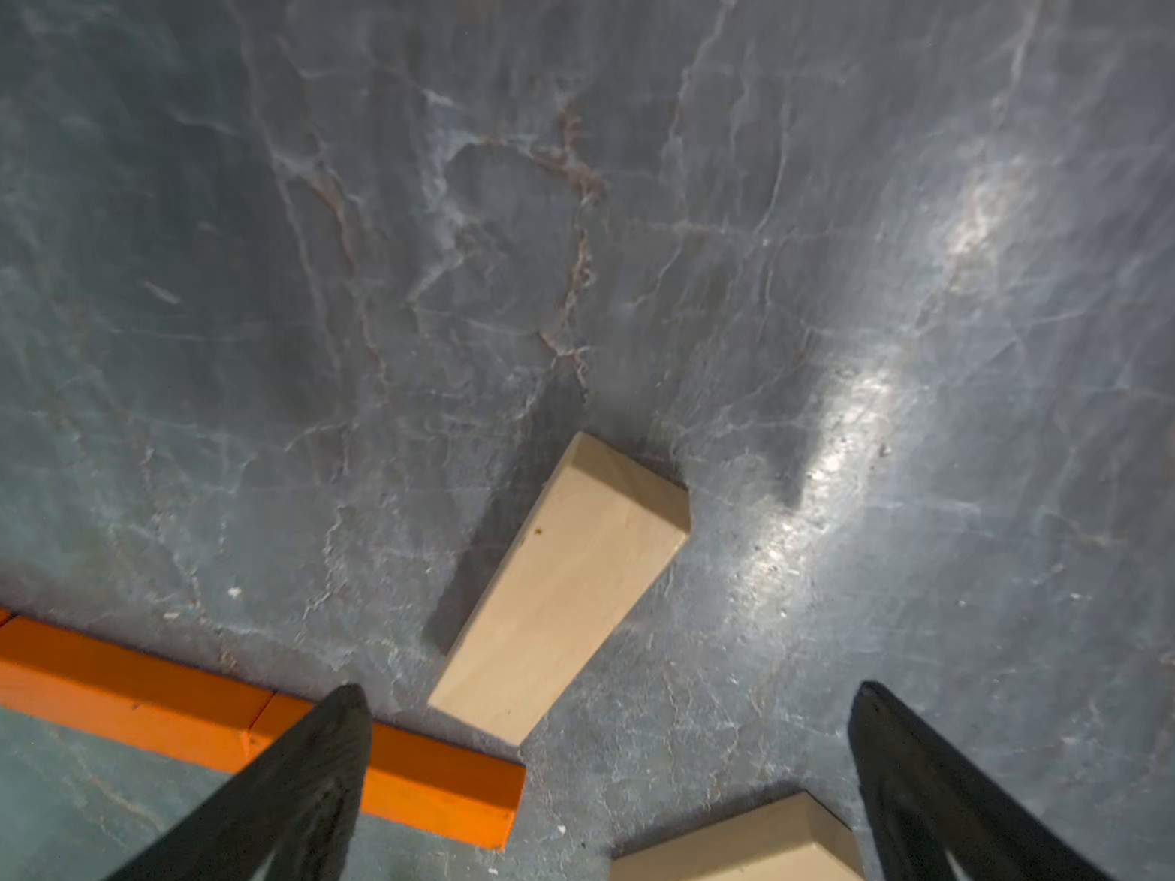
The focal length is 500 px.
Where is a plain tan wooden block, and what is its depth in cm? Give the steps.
Location: (607, 527)
Edge pixels: (501, 565), (612, 629)
Span in pixels = sqrt((612 - 501)**2 + (629 - 565)**2) = 128 px
True span ~ 3.0 cm
Depth = focal length * true span / span in pixels = 500 * 3.0 / 128 = 11.7 cm
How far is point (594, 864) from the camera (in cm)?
20.9
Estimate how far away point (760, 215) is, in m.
0.091
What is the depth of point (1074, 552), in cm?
11.5
